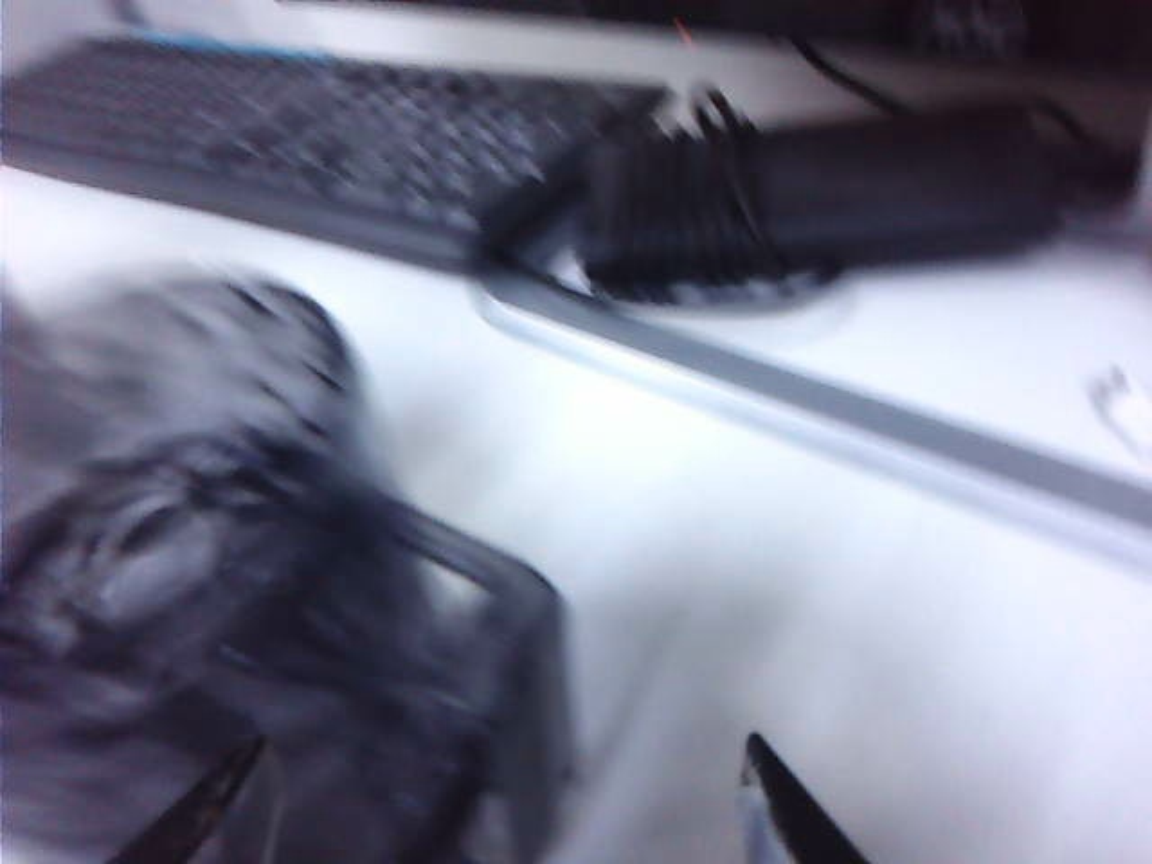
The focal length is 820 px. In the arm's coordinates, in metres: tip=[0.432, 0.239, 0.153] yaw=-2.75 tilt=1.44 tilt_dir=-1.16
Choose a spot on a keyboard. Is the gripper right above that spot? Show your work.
Keyboard: at (414, 162)
Going straight down, the gripper lands: below the picture
Offset right in the picture ≈ -0.073 m
Offset up in the picture ≈ 0.281 m
Picture right, in the arm's axes = (cos(yaw), sin(yaw)) = (cos(-2.75), sin(-2.75)) = (-0.924, -0.382)
Picture up, in the arm's axes = (-sin(yaw), cos(yaw)) = (0.382, -0.924)
Move = offset right * picture right + offset up * picture up = -0.073 * (-0.924, -0.382) + 0.281 * (0.382, -0.924) = (0.175, -0.232) m
New position = tip + move = (0.432, 0.239) + (0.175, -0.232) = (0.607, 0.007) m
Distance to move = sqrt(0.175^2 + (-0.232)^2) = 0.291 m
Lined up (within 0.02 m)? 0.291 >= 0.02, so no
